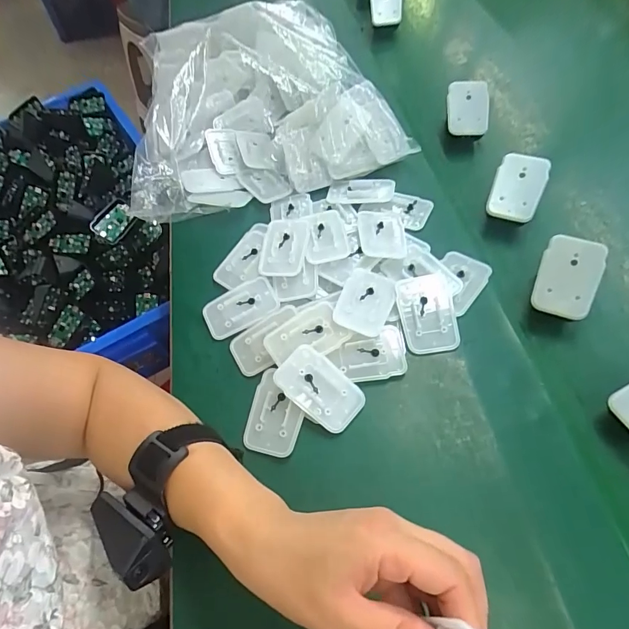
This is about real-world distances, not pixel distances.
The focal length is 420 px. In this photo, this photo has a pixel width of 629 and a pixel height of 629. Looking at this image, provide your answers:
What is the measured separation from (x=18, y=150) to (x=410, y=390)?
0.724 metres

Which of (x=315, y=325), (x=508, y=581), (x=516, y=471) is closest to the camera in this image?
(x=508, y=581)

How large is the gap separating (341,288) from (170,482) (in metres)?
0.222

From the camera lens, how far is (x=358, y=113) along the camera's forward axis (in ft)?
1.507

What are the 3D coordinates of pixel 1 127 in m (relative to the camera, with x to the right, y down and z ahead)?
(-0.539, -0.321, 0.699)

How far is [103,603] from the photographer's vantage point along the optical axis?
276mm

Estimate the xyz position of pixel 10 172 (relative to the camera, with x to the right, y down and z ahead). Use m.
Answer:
(-0.503, -0.233, 0.667)

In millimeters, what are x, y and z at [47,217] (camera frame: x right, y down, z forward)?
(-400, -144, 604)

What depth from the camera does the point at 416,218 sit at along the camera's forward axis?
17.12 inches

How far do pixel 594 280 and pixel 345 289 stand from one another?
19.4 cm

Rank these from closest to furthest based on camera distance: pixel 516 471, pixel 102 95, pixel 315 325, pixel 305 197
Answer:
pixel 516 471
pixel 315 325
pixel 305 197
pixel 102 95

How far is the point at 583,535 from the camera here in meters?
0.281

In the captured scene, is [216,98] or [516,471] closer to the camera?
[516,471]

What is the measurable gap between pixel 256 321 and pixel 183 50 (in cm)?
35.8

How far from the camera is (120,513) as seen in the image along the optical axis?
0.249m

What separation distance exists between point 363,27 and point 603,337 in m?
0.526

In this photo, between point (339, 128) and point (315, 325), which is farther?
point (339, 128)

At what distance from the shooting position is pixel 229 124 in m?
0.506

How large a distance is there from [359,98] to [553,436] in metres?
0.358

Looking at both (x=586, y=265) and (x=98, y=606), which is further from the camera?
(x=586, y=265)

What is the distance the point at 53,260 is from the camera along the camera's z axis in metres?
0.578

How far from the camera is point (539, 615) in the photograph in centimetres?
25.7

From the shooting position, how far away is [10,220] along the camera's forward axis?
613 millimetres
